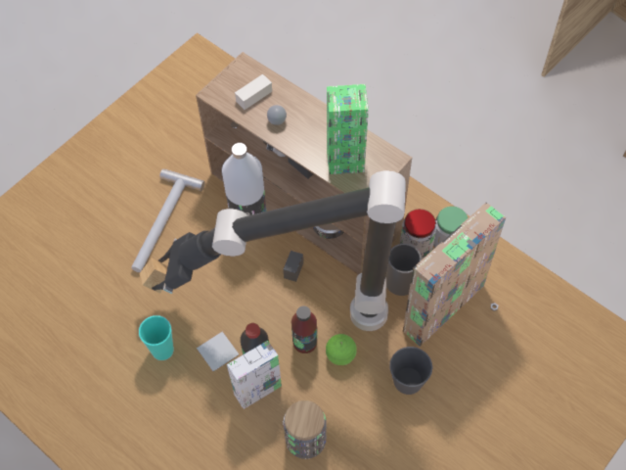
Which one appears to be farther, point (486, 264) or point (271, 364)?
point (486, 264)

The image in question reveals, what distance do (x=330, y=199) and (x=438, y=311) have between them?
1.396ft

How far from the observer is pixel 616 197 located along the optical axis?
3.114 m

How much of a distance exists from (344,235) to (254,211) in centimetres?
23.8

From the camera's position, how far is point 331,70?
11.176ft

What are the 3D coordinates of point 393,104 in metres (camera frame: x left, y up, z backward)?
(-0.291, 0.470, -3.325)

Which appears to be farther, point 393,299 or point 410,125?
point 410,125

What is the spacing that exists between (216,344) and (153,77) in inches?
31.49

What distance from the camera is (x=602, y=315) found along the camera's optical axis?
209.9 cm

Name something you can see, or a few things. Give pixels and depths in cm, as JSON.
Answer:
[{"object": "box", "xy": [452, 273], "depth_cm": 185.6}, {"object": "tile", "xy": [217, 352], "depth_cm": 206.5}]

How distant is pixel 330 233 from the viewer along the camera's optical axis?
7.143ft

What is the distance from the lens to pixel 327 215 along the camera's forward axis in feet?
5.628

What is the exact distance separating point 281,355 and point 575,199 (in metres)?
1.474

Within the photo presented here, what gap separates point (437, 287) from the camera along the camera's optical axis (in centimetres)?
184.2

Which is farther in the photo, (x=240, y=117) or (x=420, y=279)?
(x=240, y=117)

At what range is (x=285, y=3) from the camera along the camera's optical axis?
3.579 m

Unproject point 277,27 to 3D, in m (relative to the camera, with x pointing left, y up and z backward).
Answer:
(0.136, 0.788, -3.516)

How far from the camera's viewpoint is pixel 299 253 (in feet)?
7.021
